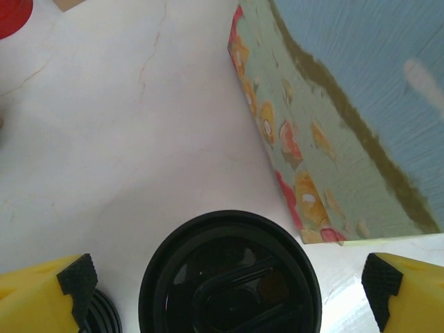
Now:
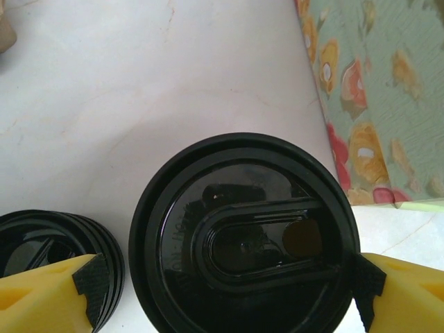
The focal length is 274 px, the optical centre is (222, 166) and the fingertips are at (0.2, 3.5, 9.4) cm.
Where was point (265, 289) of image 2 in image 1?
out of view
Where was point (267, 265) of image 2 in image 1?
[250, 317]
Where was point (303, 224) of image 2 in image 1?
[271, 276]
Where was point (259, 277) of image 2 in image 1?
[246, 327]
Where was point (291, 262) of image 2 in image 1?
[267, 310]
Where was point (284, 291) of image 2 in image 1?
out of view
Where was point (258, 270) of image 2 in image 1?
[244, 323]
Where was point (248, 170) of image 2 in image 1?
[224, 245]
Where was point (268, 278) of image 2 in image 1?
[254, 327]
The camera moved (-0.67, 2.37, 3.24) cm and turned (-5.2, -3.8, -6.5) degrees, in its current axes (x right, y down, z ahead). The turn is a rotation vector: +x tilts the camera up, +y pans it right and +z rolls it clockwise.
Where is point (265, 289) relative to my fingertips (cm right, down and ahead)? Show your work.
In image 1: out of view, so can't triangulate
Depth by eye ~ 10.0 cm
Right of the camera = (x - centre x) * depth / focal length = (265 - 222) * 10.0 / 274 = 1.6 cm
Down from the camera = (y - centre y) * depth / focal length = (289 - 166) * 10.0 / 274 = 4.5 cm
From the fingertips = (right, down, depth) - fingertips = (1.6, 4.5, 10.0) - (0.2, 3.5, 9.4) = (1.4, 1.0, 0.6) cm
Would closing now pinch that exact spot? maybe
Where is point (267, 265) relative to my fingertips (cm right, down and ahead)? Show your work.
In image 1: (250, 317)
Lens distortion: small
Without the rotation = (250, 317) rotated by (5.2, 3.8, 6.5) degrees = (251, 290)
Parallax in y = 290 - 265 = 25 px
Pixels from centre = 290 - 166 = 124 px
Depth = (focal length * move down - pixels from centre * move ahead) / parallax = (274 * 2.37 - 124 * 3.24) / 25 = (649.38 - 401.76) / 25 = 247.62 / 25 = 9.9 cm
Right of the camera = (x - centre x) * depth / focal length = (267 - 222) * 9.9 / 274 = 1.6 cm
Down from the camera = (y - centre y) * depth / focal length = (265 - 166) * 9.9 / 274 = 3.6 cm
From the fingertips = (right, down, depth) - fingertips = (1.6, 3.6, 9.9) - (0.2, 3.5, 9.4) = (1.4, 0.1, 0.5) cm
Would closing now pinch that exact spot? yes
